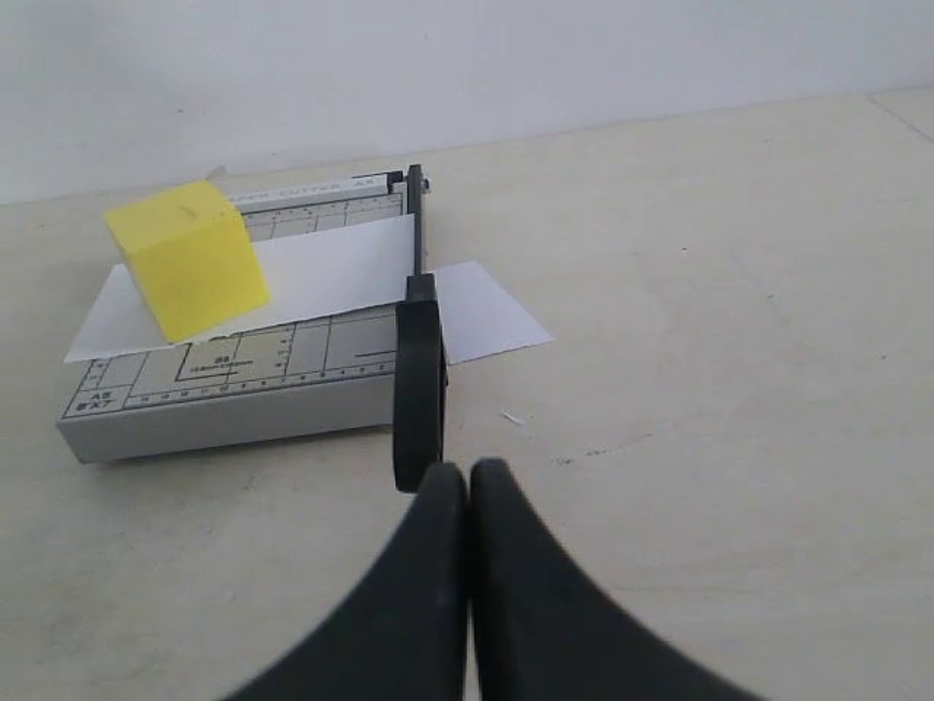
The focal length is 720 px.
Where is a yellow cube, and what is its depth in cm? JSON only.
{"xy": [183, 240], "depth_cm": 38.1}
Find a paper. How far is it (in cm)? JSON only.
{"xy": [485, 322], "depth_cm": 44.9}
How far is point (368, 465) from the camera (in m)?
0.364
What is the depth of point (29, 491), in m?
0.379
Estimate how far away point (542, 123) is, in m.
0.662
